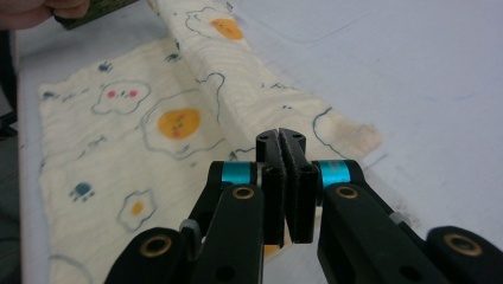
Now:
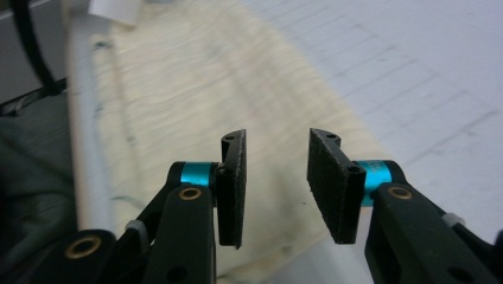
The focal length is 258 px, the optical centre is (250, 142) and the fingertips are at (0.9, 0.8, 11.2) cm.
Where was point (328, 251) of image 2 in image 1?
out of view
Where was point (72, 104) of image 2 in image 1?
[20, 158]
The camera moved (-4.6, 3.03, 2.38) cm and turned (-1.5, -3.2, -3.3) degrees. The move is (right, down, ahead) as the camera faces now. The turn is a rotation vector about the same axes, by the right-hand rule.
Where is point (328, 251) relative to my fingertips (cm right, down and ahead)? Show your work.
Match in image 1: out of view, so can't triangulate
Depth ≈ 12.3 cm
Right of the camera = (x - centre x) × depth / focal length = (328 - 250) × 12.3 / 258 = 3.7 cm
Down from the camera = (y - centre y) × depth / focal length = (251 - 142) × 12.3 / 258 = 5.2 cm
Offset = (right, down, depth) - fingertips = (3.7, 5.2, 12.3) - (0.9, 0.8, 11.2) = (2.8, 4.4, 1.1) cm
Between the fingers? no
